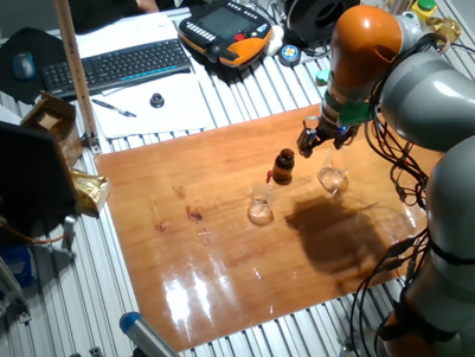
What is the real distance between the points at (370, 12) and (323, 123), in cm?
30.5
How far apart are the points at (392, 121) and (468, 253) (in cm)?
25.1
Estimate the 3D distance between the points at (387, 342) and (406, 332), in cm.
5.0
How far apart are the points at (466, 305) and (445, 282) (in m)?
0.050
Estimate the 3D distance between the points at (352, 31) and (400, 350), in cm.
57.2
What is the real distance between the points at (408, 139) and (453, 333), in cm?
33.3
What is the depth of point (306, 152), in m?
1.306
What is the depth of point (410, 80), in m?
0.850
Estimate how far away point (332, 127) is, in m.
1.200
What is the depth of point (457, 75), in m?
0.832
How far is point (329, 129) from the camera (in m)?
1.210
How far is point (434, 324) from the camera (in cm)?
90.1
